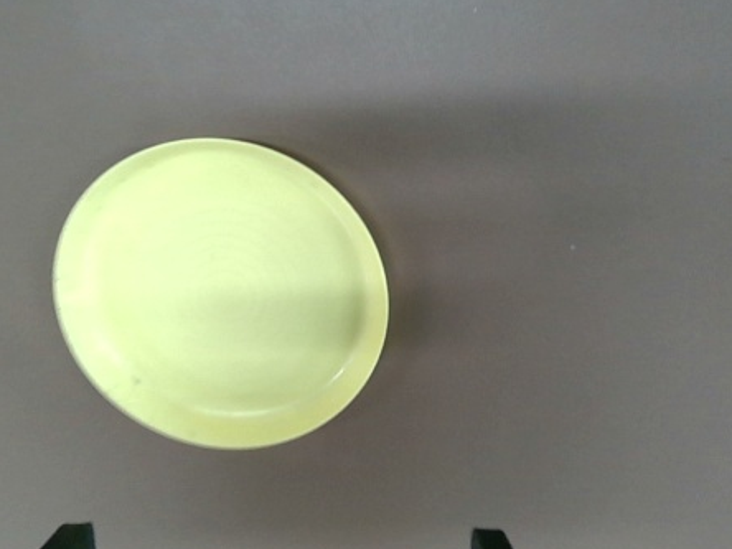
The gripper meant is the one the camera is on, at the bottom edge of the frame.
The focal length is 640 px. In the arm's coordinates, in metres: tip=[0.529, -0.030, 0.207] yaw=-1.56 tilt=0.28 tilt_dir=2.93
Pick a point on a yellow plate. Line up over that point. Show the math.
Yellow plate: at (221, 294)
Spot straight below the gripper: (330, 275)
Offset right in the picture ≈ -0.062 m
Offset up in the picture ≈ -0.013 m
Picture right, in the arm's axes = (cos(yaw), sin(yaw)) = (cos(-1.56), sin(-1.56)) = (0.011, -1.000)
Picture up, in the arm's axes = (-sin(yaw), cos(yaw)) = (1.000, 0.011)
Move = offset right × picture right + offset up × picture up = -0.062 × (0.011, -1.000) + (-0.013) × (1.000, 0.011) = (-0.014, 0.062) m
Goal = tip + move = (0.529, -0.030) + (-0.014, 0.062) = (0.515, 0.032) m
Distance to move = √((-0.014)² + 0.062²) = 0.064 m
Lined up already (within 0.02 m)? 0.064 ≥ 0.02, so no
